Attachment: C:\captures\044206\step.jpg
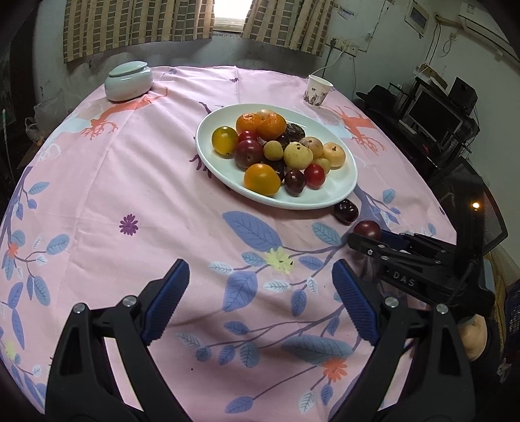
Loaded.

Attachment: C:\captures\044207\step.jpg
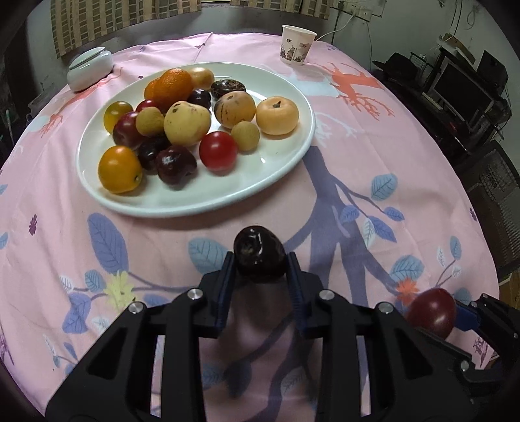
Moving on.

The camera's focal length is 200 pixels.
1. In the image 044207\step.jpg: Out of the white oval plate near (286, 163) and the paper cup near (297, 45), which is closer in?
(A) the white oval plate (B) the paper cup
(A) the white oval plate
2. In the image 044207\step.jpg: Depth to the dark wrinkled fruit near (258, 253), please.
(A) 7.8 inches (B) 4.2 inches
(B) 4.2 inches
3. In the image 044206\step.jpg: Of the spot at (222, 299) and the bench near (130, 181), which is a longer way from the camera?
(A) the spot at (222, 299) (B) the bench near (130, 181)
(B) the bench near (130, 181)
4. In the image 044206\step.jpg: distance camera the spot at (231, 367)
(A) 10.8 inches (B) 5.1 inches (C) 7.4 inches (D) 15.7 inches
(B) 5.1 inches
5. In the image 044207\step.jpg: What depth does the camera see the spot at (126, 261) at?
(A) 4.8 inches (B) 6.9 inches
(A) 4.8 inches
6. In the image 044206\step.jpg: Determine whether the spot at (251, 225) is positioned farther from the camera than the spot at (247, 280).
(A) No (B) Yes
(B) Yes
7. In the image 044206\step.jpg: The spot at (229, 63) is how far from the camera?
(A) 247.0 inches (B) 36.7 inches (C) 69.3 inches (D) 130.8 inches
(B) 36.7 inches
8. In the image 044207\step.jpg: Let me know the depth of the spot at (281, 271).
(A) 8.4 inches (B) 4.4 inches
(B) 4.4 inches
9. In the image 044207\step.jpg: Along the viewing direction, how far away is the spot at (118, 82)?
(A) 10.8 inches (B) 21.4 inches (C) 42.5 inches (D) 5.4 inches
(A) 10.8 inches
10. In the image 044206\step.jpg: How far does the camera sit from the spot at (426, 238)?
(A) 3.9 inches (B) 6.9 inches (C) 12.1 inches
(B) 6.9 inches
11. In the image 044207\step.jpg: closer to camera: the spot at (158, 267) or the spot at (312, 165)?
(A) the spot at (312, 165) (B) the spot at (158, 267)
(B) the spot at (158, 267)
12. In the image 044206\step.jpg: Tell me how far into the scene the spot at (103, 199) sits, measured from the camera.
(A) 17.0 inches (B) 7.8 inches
(B) 7.8 inches
